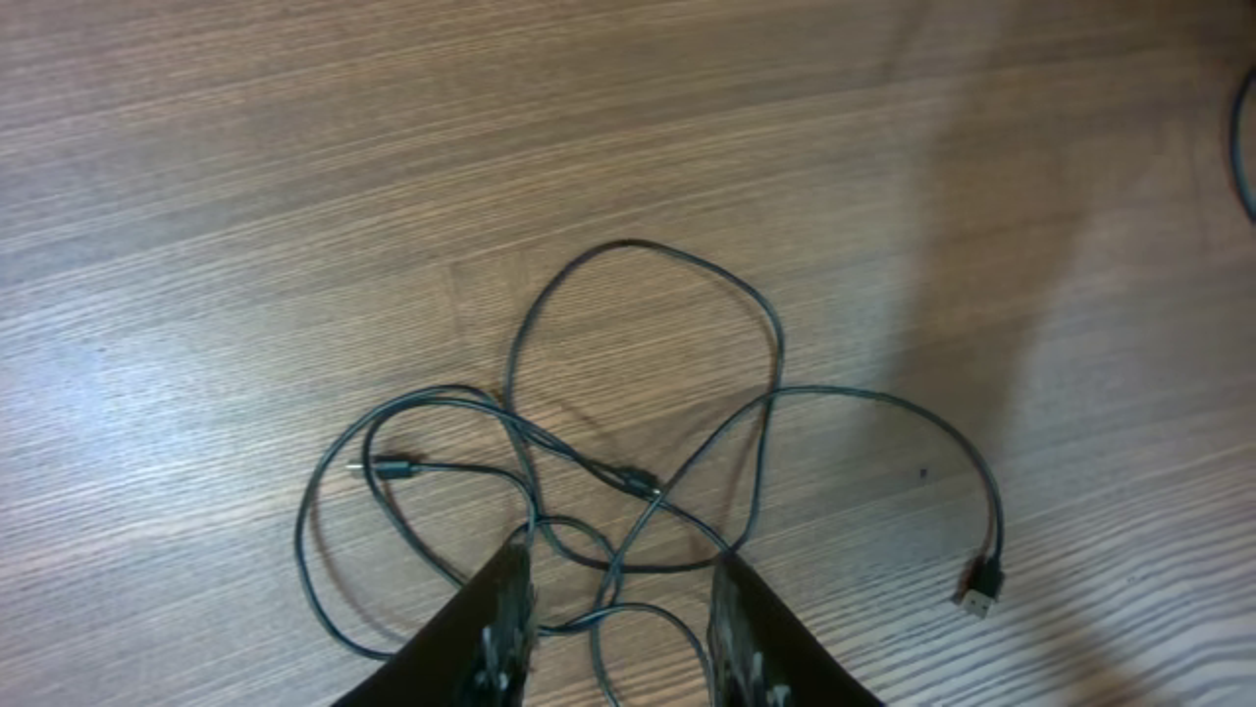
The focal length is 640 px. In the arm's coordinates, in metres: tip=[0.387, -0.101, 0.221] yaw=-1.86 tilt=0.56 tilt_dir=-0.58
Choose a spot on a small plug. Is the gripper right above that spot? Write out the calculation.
Small plug: at (984, 590)
Spot straight below the gripper: (546, 456)
Gap right in the image ≈ 0.249 m
Gap up in the image ≈ -0.077 m
Image right, in the arm's axes = (cos(yaw), sin(yaw)) = (cos(-1.86), sin(-1.86)) = (-0.285, -0.958)
Image up, in the arm's axes = (-sin(yaw), cos(yaw)) = (0.958, -0.285)
Move = gap right × image right + gap up × image up = 0.249 × (-0.285, -0.958) + (-0.077) × (0.958, -0.285) = (-0.145, -0.217) m
Goal = tip + move = (0.387, -0.101) + (-0.145, -0.217) = (0.242, -0.318) m
Length of the move = √((-0.145)² + (-0.217)²) = 0.261 m
Lined up (within 0.02 m)? 0.261 ≥ 0.02, so no
